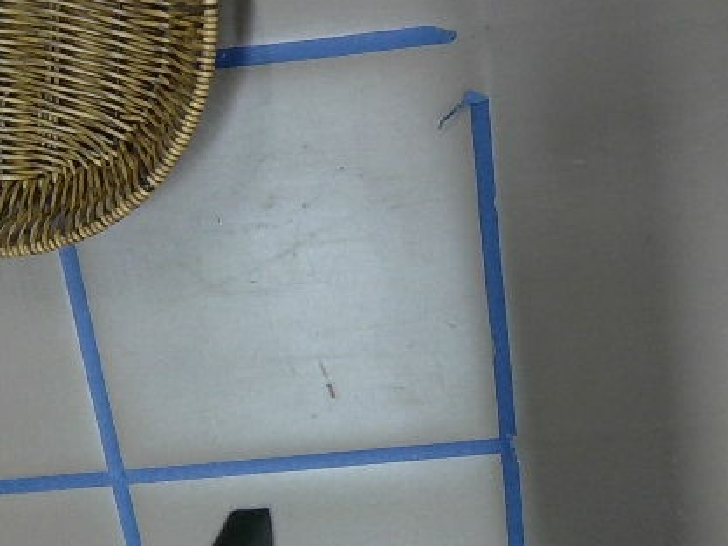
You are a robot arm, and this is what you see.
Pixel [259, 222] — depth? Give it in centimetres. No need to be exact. 46 centimetres
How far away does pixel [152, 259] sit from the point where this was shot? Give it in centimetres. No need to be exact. 48 centimetres
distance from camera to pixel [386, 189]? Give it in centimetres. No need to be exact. 45 centimetres
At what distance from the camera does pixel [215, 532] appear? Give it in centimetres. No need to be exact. 52 centimetres
